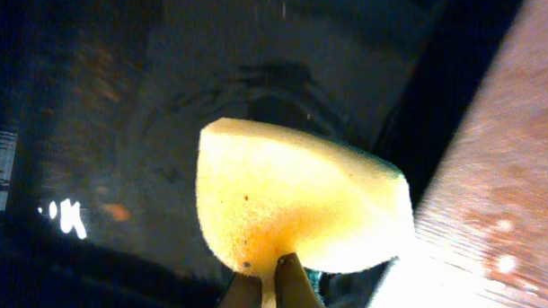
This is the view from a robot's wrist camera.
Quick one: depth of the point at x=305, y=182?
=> Its depth is about 72mm.
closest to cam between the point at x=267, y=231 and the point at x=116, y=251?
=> I'd say the point at x=267, y=231.
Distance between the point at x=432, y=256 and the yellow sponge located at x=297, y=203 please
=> Roughly 125mm.
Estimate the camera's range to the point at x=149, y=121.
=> I'd say 144mm.
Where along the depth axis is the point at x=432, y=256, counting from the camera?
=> Its depth is about 158mm.
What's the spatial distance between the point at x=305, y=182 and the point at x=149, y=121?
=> Estimated: 103mm.
